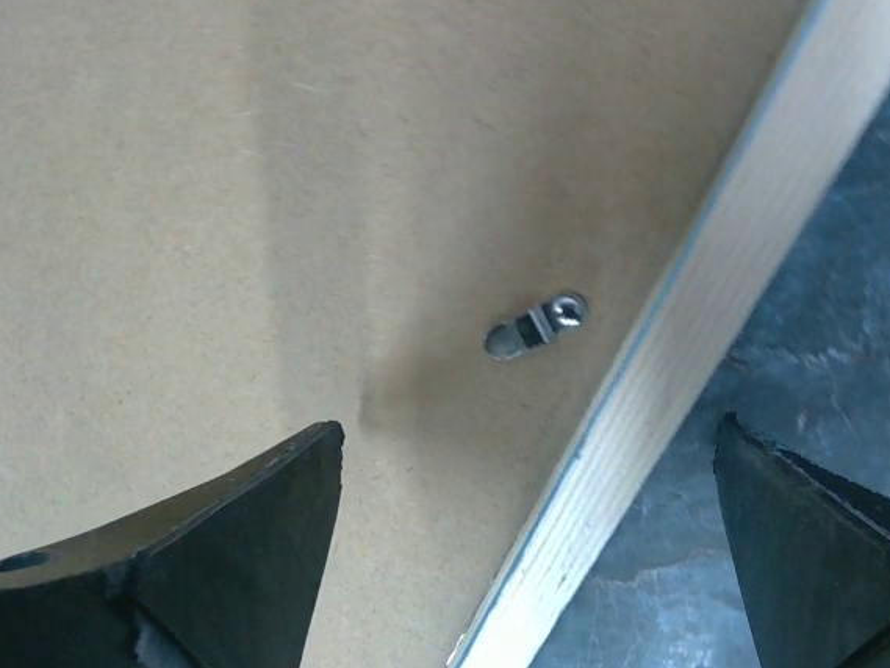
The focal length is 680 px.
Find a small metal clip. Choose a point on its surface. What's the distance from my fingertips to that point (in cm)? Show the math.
Where the fingertips would meet: at (527, 435), depth ≈ 15.0 cm
Small metal clip: at (516, 337), depth ≈ 15.2 cm
Ahead = object depth − fingertip depth = 15.2 − 15.0 = 0.2 cm
Right of the fingertips ≈ -0.2 cm
Down from the fingertips ≈ -2.2 cm
Distance = √(ahead² + right² + down²) = √(0.2² + (-0.2)² + (-2.2)²) = 2.2 cm
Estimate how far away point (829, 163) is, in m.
0.128
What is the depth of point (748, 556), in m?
0.126
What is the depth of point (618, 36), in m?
0.129
